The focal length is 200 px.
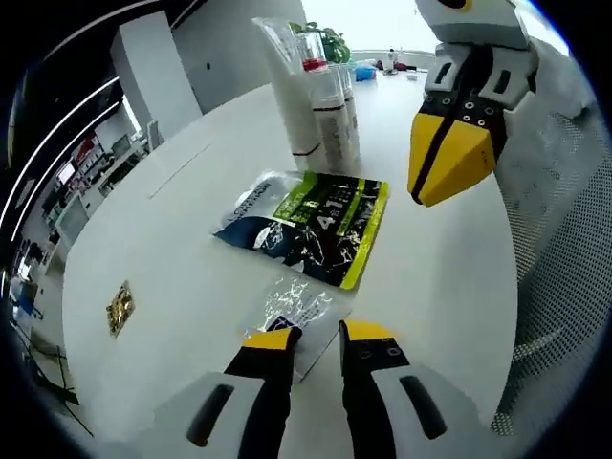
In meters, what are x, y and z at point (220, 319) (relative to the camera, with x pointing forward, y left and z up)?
(0.139, 0.072, -0.073)

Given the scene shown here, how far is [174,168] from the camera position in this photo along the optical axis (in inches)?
15.44

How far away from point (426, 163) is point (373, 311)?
98 mm

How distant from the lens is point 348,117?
182mm

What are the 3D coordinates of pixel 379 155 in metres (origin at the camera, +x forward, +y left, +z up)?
(0.241, -0.090, 0.096)

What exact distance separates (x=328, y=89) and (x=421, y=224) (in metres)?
0.15

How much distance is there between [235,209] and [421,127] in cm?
20.1

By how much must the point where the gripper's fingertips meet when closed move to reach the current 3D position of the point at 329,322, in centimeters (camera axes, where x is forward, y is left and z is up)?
(0.1, -1.6, -1.2)

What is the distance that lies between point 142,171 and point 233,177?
1.830 feet

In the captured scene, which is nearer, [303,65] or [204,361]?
[204,361]

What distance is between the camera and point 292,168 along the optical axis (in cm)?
25.6

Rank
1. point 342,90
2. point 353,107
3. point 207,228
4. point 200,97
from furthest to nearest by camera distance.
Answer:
point 200,97 > point 207,228 > point 353,107 > point 342,90

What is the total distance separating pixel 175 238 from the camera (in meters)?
0.22

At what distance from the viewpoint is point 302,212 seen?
7.56 inches

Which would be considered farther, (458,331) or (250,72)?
(250,72)

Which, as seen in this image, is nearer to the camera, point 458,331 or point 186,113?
point 458,331

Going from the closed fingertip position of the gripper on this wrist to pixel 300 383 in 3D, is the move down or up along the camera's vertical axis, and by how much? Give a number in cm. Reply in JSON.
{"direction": "down", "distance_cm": 4.8}

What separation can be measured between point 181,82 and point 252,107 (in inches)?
96.90

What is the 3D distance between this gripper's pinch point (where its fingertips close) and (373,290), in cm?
4.9

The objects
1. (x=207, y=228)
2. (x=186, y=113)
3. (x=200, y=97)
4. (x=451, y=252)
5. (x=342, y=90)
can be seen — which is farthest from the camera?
(x=200, y=97)

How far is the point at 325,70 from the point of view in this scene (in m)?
0.14

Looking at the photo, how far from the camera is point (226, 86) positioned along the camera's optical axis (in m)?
2.37

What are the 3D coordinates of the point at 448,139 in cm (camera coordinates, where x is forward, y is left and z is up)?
(7.2, -6.5, 4.2)

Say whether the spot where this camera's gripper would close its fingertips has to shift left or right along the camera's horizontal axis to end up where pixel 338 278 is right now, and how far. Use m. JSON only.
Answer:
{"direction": "right", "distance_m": 0.024}

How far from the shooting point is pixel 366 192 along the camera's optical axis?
19.2 centimetres

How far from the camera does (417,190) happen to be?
0.297 feet

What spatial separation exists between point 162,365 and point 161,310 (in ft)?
0.19
